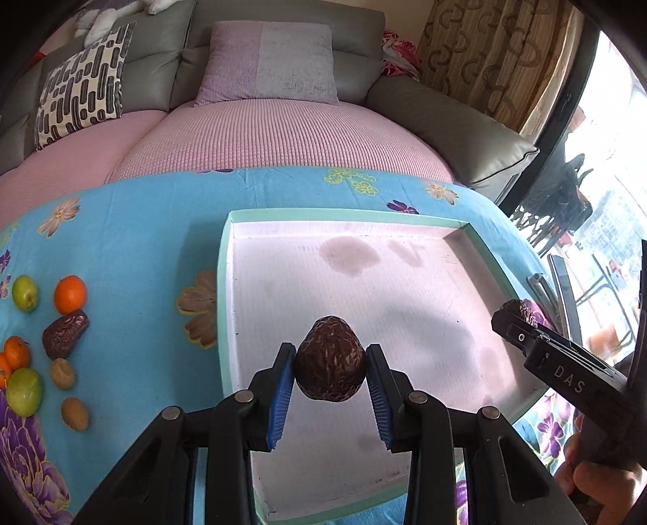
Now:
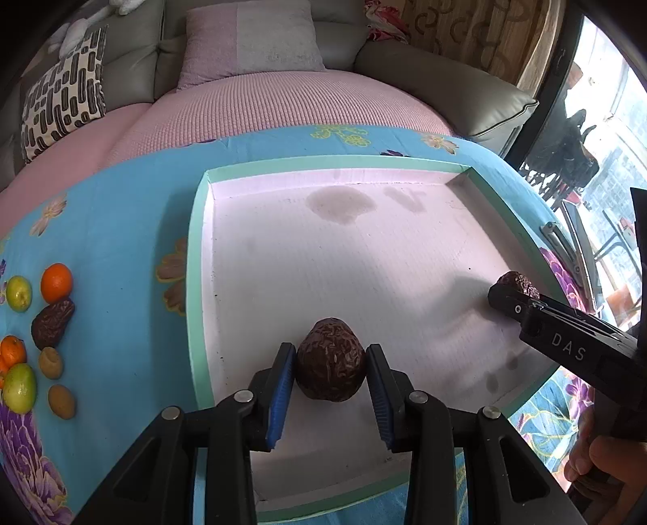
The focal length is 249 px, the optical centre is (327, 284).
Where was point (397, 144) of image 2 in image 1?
[402, 194]
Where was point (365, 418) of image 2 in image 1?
[362, 446]
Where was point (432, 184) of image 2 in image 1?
[431, 238]
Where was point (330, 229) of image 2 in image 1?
[339, 280]
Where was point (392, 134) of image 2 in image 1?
[399, 182]
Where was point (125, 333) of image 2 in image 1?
[145, 357]
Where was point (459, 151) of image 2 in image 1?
[458, 201]
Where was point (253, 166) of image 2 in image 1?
[274, 213]
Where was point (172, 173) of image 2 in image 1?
[190, 201]
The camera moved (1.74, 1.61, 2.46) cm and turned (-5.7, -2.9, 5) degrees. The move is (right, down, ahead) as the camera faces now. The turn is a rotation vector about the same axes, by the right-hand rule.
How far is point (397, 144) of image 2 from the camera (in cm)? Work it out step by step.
In image 1: (402, 194)
Lens distortion: too large to triangulate
Estimated depth ~ 28.9 cm
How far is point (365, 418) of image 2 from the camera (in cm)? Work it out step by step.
In image 1: (362, 446)
Lens distortion: too large to triangulate
Estimated depth ~ 12.0 cm
